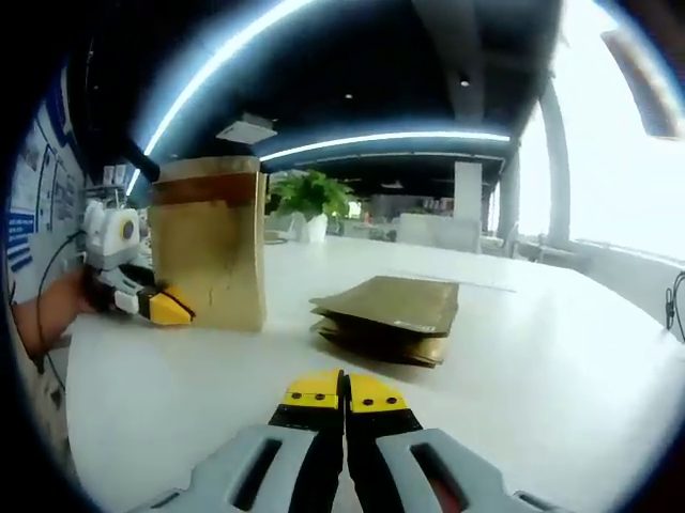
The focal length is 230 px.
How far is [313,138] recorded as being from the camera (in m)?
4.06

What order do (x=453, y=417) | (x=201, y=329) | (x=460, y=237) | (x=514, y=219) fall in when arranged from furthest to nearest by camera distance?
1. (x=514, y=219)
2. (x=460, y=237)
3. (x=201, y=329)
4. (x=453, y=417)

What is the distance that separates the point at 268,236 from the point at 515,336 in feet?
3.22

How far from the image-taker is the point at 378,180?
575.8 centimetres

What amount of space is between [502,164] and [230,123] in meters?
5.73

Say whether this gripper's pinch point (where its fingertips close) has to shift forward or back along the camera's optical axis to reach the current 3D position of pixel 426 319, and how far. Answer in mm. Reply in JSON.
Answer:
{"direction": "forward", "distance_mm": 60}

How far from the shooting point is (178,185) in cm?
15.8

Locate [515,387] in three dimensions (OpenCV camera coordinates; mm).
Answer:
(125, 95, 121)

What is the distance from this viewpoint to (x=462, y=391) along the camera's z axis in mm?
129

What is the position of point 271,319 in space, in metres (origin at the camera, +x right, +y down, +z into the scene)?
(-0.090, 0.062, 0.239)

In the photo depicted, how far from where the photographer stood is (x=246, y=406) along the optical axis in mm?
109

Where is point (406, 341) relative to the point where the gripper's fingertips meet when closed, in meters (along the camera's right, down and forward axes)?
(0.032, 0.006, 0.042)

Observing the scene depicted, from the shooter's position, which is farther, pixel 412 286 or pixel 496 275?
pixel 496 275

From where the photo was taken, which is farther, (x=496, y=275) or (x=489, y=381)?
(x=496, y=275)

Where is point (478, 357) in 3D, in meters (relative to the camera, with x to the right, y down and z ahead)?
(0.114, 0.085, 0.170)

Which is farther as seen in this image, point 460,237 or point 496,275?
point 460,237

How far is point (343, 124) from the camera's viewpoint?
143.39 inches

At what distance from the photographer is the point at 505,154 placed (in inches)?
148.36

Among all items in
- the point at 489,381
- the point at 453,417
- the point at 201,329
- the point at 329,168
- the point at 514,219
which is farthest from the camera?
the point at 329,168

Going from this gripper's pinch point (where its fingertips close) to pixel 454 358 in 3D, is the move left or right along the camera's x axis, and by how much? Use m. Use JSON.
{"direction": "right", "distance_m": 0.079}

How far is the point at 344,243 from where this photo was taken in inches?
40.44

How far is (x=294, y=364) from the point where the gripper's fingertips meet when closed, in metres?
0.07

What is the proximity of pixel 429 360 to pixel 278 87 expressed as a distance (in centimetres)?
362.2

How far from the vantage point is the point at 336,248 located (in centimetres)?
83.3

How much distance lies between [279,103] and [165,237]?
3819mm

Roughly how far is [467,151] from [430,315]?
536.3 cm

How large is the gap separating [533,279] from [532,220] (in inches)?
119.54
